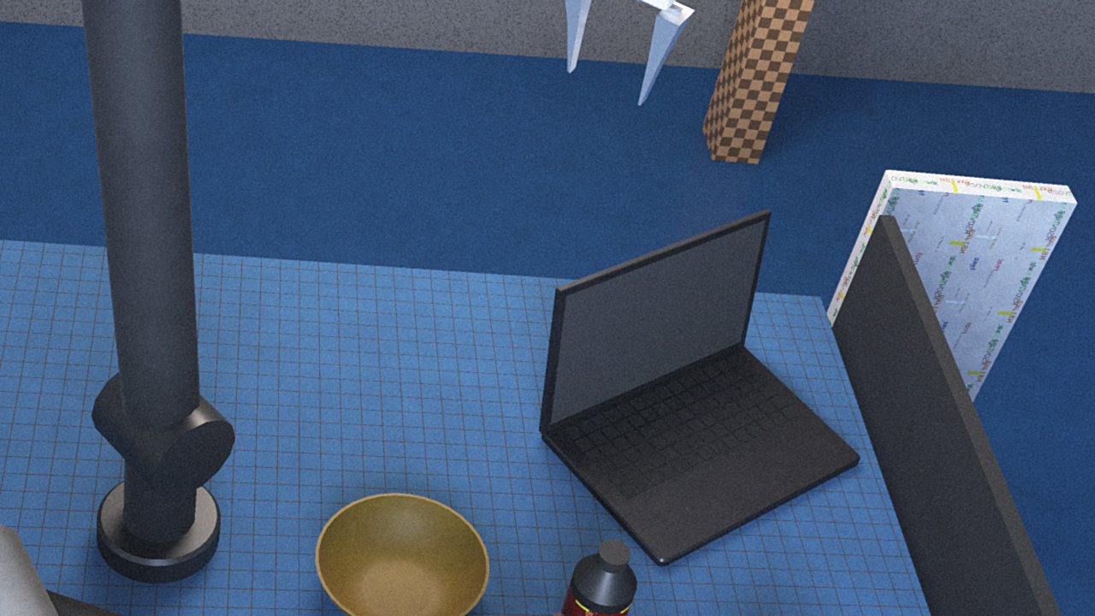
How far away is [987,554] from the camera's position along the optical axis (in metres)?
1.64

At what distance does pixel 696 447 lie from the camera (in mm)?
1771

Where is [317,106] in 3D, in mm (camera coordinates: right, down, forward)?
(-513, -450, 3588)

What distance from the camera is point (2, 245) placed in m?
1.81

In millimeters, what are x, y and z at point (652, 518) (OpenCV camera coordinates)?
(110, 221, 1682)

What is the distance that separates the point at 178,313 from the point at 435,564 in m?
0.42

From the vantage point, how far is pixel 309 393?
1.74 metres

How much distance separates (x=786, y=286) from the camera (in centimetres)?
343.4

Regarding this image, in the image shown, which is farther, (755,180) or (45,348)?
(755,180)

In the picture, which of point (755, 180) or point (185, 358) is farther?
point (755, 180)

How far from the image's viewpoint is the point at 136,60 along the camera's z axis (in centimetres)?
111.9

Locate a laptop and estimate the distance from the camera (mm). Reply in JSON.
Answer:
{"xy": [679, 395], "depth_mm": 1827}

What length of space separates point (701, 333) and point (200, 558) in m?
0.63

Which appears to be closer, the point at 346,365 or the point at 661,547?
the point at 661,547

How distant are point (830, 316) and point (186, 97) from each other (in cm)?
161.7

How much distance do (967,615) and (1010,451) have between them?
1583mm

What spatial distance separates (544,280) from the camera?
76.79 inches

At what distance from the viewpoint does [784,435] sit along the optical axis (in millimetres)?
1812
